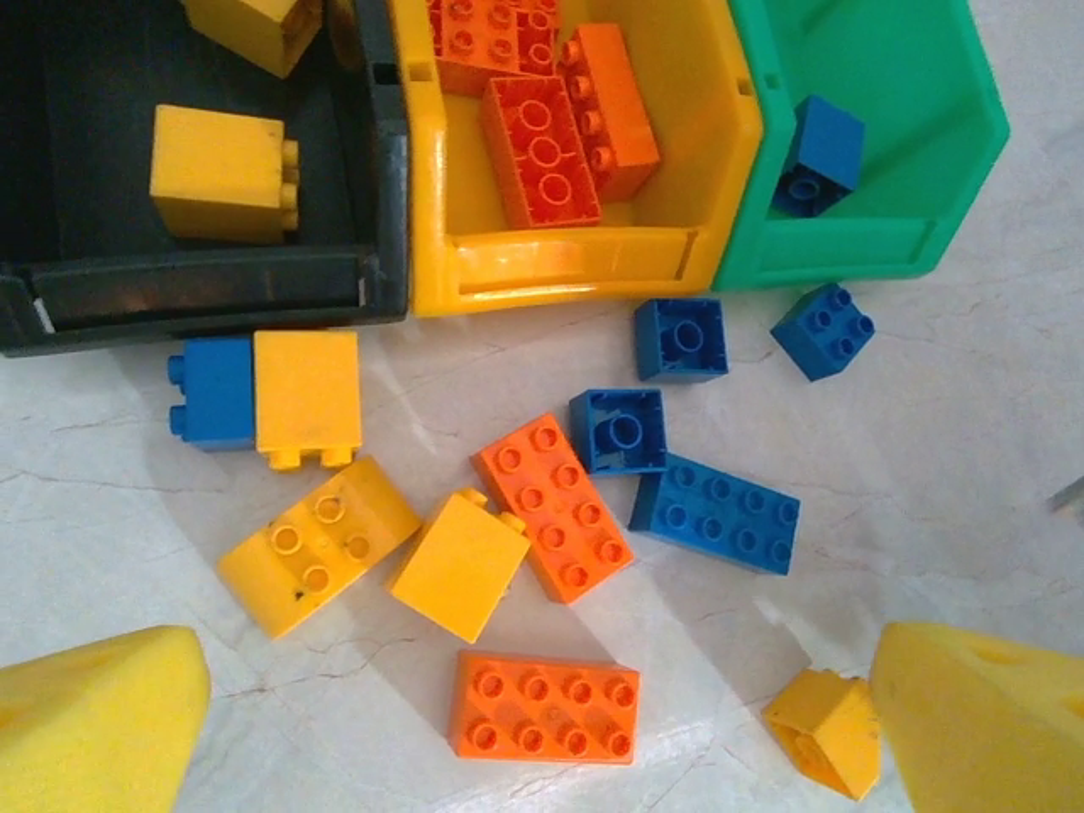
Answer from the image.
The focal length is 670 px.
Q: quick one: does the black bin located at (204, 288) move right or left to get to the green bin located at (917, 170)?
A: right
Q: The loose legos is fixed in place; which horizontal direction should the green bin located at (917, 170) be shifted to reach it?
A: left
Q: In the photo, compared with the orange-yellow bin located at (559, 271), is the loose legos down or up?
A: down
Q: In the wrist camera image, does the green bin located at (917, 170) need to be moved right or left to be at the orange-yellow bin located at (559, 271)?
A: left
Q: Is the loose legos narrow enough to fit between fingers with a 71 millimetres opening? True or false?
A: true
